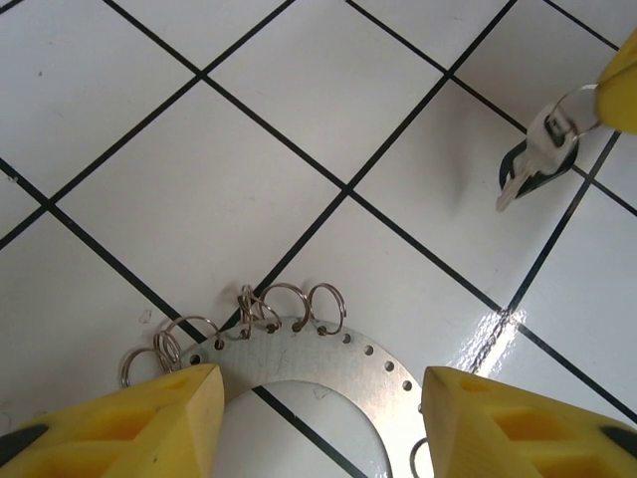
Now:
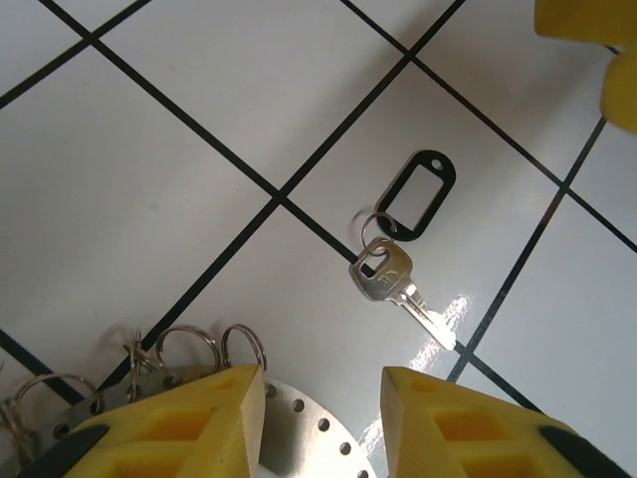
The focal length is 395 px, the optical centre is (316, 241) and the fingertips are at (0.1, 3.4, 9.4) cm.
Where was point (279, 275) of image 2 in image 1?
[350, 248]
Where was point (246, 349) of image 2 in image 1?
[331, 302]
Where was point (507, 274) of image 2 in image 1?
[537, 253]
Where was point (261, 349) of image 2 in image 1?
[343, 302]
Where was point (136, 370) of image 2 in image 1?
[244, 319]
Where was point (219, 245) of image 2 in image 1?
[304, 225]
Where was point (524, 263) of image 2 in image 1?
[553, 244]
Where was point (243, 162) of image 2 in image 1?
[318, 164]
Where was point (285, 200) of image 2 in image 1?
[351, 192]
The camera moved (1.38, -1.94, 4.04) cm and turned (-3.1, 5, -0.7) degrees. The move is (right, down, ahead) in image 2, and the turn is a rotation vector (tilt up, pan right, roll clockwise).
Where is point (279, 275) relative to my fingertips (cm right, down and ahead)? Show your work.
Same point in image 1: (350, 248)
Lens distortion: small
Corrected for the turn = (350, 248) rotated by (3.1, -5, 0.7) degrees = (315, 227)
Shift in y = 227 − 275 = -48 px
Pixels from centre = 227 − 241 = -14 px
Depth = (focal length × move down − pixels from centre × move ahead) ÷ shift = (395 × (-1.94) − (-14) × 4.04) ÷ (-48) = (-766.3 − (-56.56)) ÷ (-48) = -709.74 ÷ (-48) = 14.8 cm
Right of the camera = (x − centre x) × depth ÷ focal length = (279 − 316) × 14.8 ÷ 395 = -1.4 cm
Down from the camera = (y − centre y) × depth ÷ focal length = (275 − 241) × 14.8 ÷ 395 = 1.3 cm
From the fingertips = (right, down, depth) − fingertips = (-1.4, 1.3, 14.8) − (0.1, 3.4, 9.4) = (-1.5, -2.1, 5.4) cm
If I closed now, would that point be between the fingertips? no
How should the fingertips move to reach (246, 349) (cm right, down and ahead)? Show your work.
Same point in image 1: (331, 302)
Lens distortion: small
Corrected for the turn = (331, 302) rotated by (3.1, -5, 0.7) degrees = (296, 280)
Shift in y = 280 − 349 = -69 px
Pixels from centre = 280 − 241 = 39 px
Depth = (focal length × move down − pixels from centre × move ahead) ÷ shift = (395 × (-1.94) − 39 × 4.04) ÷ (-69) = (-766.3 − 157.56) ÷ (-69) = -923.86 ÷ (-69) = 13.4 cm
Right of the camera = (x − centre x) × depth ÷ focal length = (246 − 316) × 13.4 ÷ 395 = -2.4 cm
Down from the camera = (y − centre y) × depth ÷ focal length = (349 − 241) × 13.4 ÷ 395 = 3.7 cm
From the fingertips = (right, down, depth) − fingertips = (-2.4, 3.7, 13.4) − (0.1, 3.4, 9.4) = (-2.5, 0.3, 4.0) cm
If I closed now, would that point be between the fingertips? no
